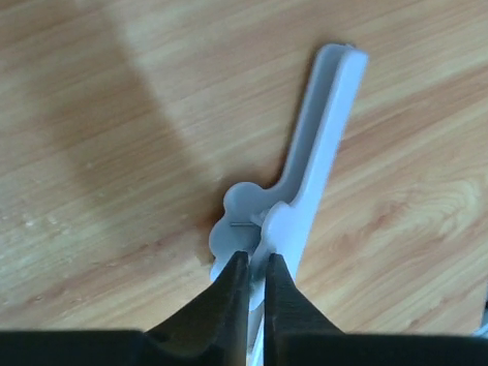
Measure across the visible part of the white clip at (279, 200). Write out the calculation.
Real size ≈ 3.5 cm
Edges: (234, 185), (315, 212)
Apparent size = √((315 - 234)² + (212 - 185)²) = 85 px
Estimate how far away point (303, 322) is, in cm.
8.5
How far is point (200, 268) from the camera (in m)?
0.16
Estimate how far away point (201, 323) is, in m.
0.08
